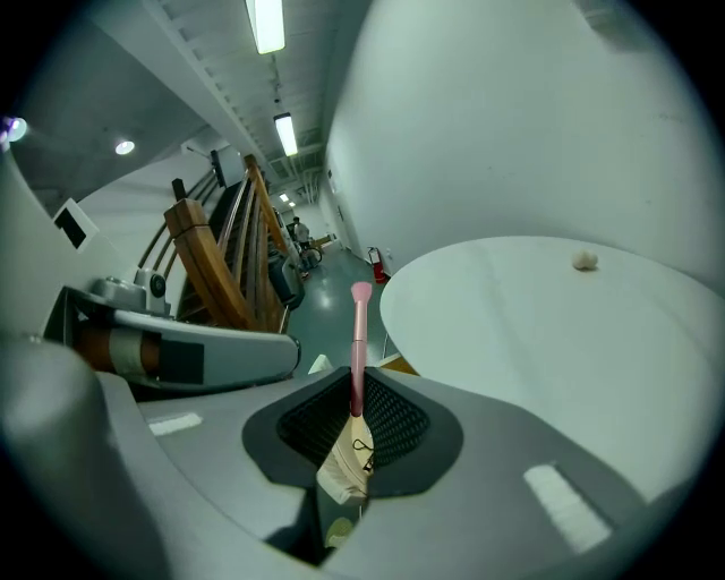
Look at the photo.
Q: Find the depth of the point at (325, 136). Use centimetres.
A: about 218.5 centimetres
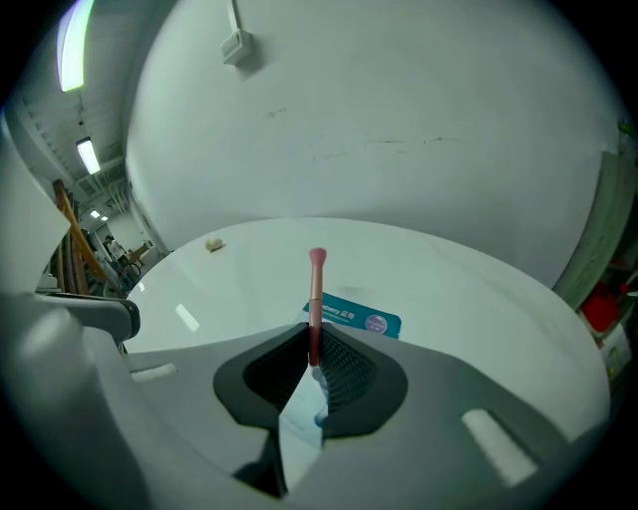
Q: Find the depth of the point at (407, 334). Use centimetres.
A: about 13.0 centimetres
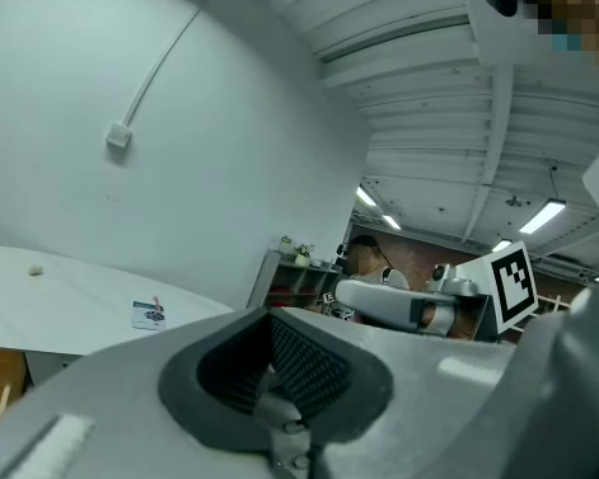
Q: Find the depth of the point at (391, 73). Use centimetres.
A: about 110.5 centimetres
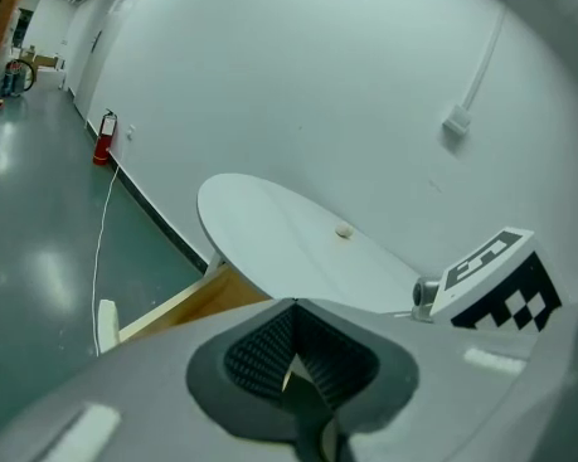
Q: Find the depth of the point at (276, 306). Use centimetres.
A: about 10.3 centimetres
